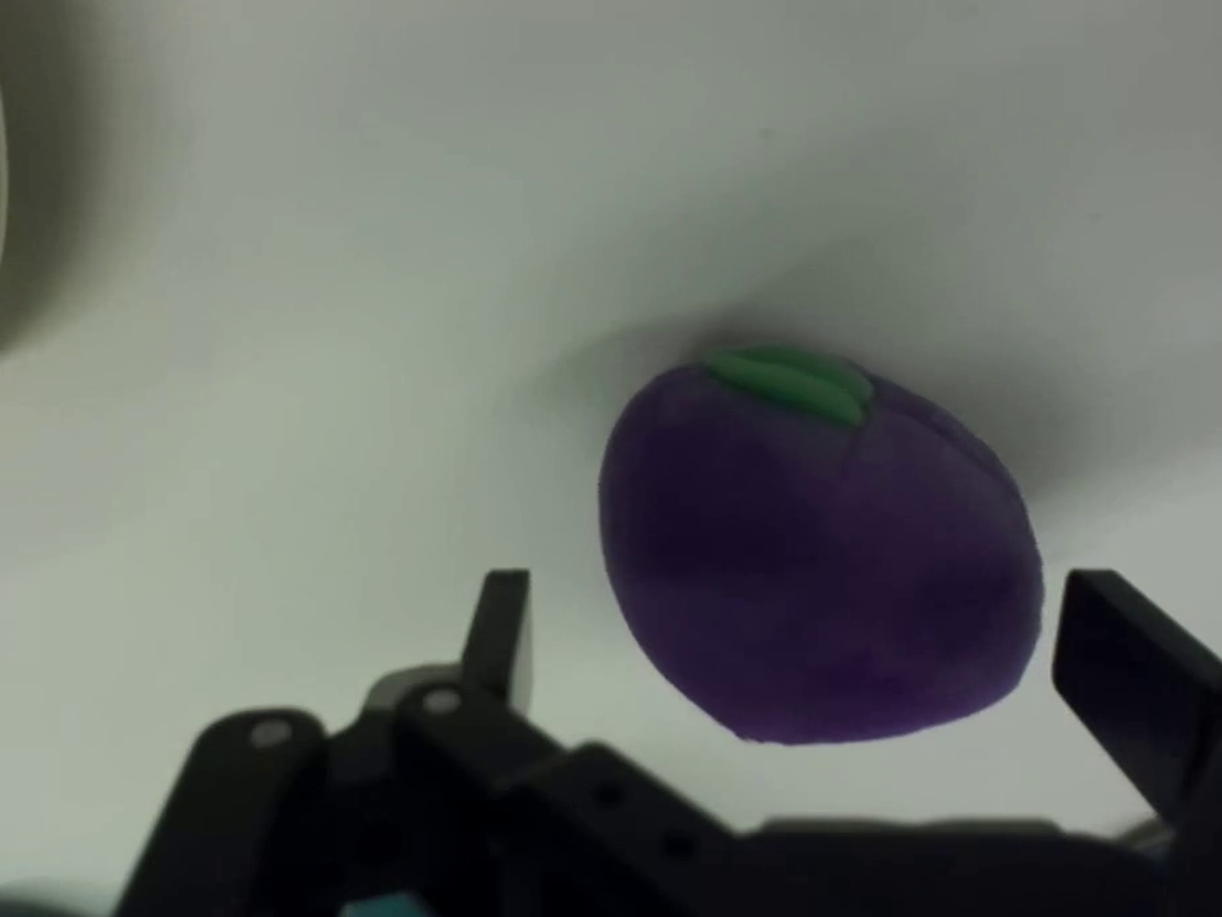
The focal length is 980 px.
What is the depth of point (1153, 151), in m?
0.18
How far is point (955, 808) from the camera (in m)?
0.24
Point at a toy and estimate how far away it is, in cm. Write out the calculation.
Location: (821, 559)
Edges: (605, 558), (1031, 527)
Apparent size = sqrt((1031 - 605)^2 + (558 - 527)^2) = 427 px
Real size ≈ 7.3 cm
Distance = focal length * real size / apparent size = 980 * 7.3 / 427 = 16.8 cm
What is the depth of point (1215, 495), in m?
0.20
